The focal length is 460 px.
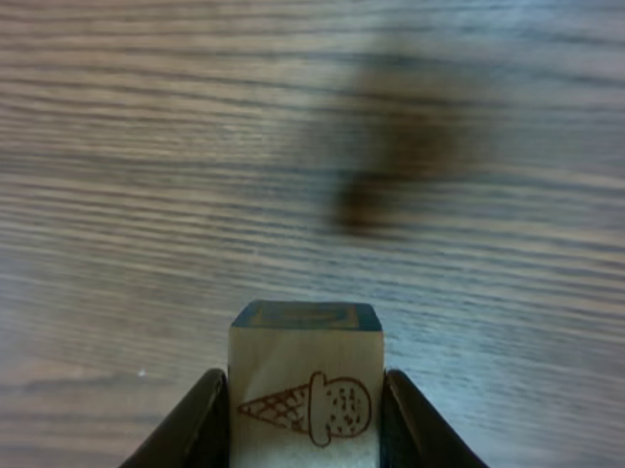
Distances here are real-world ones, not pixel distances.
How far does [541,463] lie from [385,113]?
0.129m

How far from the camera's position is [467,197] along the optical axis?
0.139 metres

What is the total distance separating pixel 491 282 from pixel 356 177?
0.175 feet

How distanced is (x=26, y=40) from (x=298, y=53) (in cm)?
9.8

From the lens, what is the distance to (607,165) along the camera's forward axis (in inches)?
5.04

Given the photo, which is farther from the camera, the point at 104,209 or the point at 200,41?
the point at 104,209

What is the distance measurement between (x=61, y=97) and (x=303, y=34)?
9.0 centimetres

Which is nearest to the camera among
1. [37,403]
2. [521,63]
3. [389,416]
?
[389,416]

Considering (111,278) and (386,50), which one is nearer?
(386,50)

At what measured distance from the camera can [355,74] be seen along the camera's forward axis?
13.6 centimetres

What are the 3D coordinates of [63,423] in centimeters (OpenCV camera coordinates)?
(-11.4, 8.7, 20.8)

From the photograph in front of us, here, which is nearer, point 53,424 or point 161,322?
point 161,322

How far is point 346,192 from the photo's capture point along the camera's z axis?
14.7cm

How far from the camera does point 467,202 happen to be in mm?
139

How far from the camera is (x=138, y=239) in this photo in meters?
0.170

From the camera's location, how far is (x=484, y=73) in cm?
12.8

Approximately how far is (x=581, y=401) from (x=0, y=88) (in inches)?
8.97

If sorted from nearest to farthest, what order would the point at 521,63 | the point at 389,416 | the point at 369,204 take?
the point at 389,416, the point at 521,63, the point at 369,204

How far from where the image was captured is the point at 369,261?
0.152 meters

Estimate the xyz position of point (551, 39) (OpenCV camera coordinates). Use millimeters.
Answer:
(63, -52, 122)

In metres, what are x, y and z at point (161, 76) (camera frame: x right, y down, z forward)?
(-0.050, -0.052, 0.150)

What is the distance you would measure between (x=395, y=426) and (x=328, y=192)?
8.4 centimetres

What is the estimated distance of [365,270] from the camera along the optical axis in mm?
153
